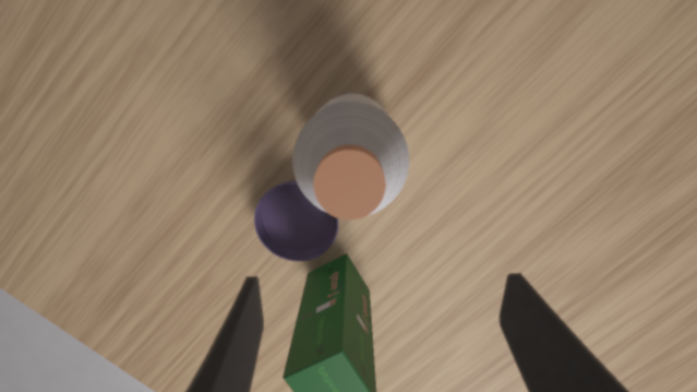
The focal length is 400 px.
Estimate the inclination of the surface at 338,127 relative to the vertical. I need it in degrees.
~31 degrees
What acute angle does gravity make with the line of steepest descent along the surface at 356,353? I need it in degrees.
~0 degrees
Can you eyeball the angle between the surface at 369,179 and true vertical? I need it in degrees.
~90 degrees
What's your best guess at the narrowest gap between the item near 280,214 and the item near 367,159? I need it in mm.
~16mm
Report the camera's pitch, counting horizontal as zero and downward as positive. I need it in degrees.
~73 degrees
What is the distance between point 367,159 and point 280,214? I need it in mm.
~176mm
